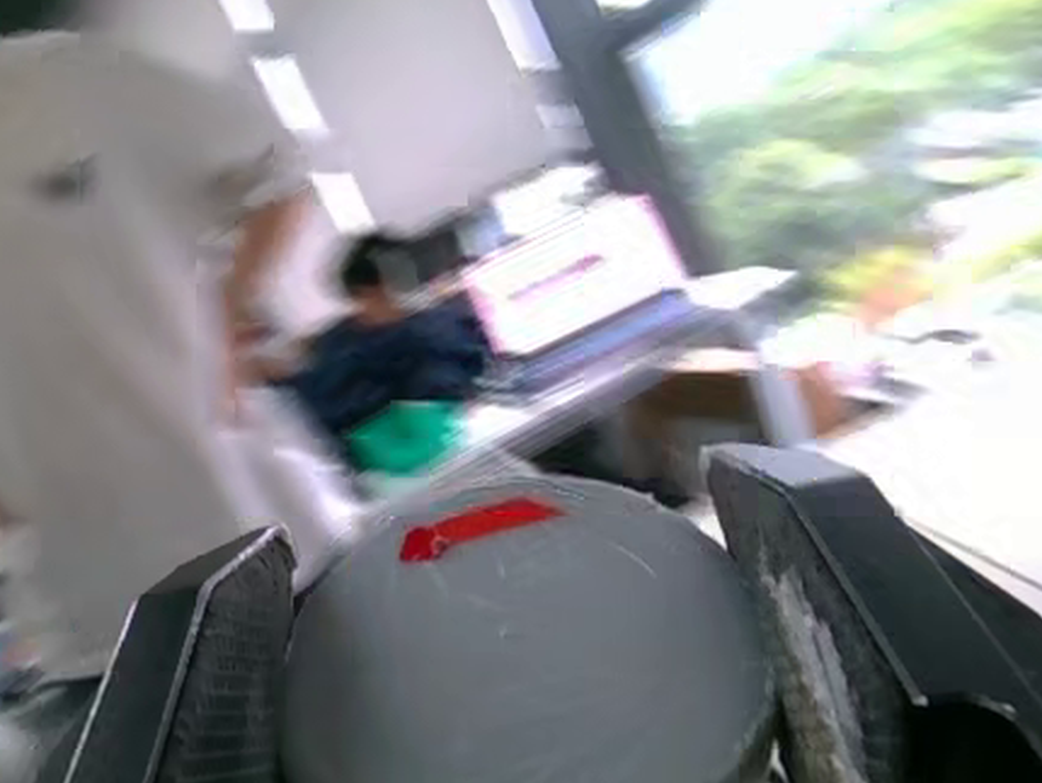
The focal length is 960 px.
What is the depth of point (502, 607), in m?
0.092
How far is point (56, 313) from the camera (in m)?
0.999
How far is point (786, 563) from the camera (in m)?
0.078
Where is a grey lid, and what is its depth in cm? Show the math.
Location: (529, 718)
Opposite edges: (292, 779), (758, 646)
Size in pixels = √((758 - 292)² + (779 - 646)²) = 485 px
Physical size ≈ 4.3 cm
Distance from the camera = focal length · physical size / size in pixels = 960 · 4.3 / 485 = 8.5 cm
